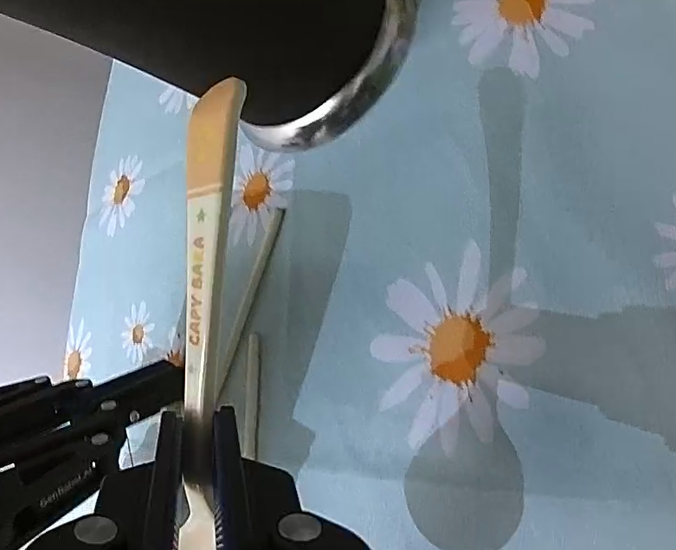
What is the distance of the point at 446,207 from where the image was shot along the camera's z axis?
190 millimetres

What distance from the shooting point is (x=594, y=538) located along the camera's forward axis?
12.9cm

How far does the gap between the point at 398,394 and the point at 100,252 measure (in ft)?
0.868

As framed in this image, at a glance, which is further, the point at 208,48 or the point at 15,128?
the point at 15,128

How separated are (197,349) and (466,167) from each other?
121mm

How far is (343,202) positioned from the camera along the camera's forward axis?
0.222 m

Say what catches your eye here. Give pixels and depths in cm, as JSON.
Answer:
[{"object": "cream spoon", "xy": [205, 275], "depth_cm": 11.3}]

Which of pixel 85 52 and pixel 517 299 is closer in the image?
pixel 517 299

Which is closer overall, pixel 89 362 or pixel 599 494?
pixel 599 494

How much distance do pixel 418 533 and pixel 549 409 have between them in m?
0.060

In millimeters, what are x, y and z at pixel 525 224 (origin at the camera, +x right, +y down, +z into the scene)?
(63, -17, 169)

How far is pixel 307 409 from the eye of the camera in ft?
0.684

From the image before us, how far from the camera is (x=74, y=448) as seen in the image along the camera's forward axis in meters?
0.182

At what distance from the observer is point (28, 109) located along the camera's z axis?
133.8 centimetres

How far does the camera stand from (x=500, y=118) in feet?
0.597

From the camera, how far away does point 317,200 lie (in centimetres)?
23.1

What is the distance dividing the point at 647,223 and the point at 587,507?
0.083m

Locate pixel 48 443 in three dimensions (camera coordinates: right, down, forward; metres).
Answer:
(-0.113, 0.069, 0.183)
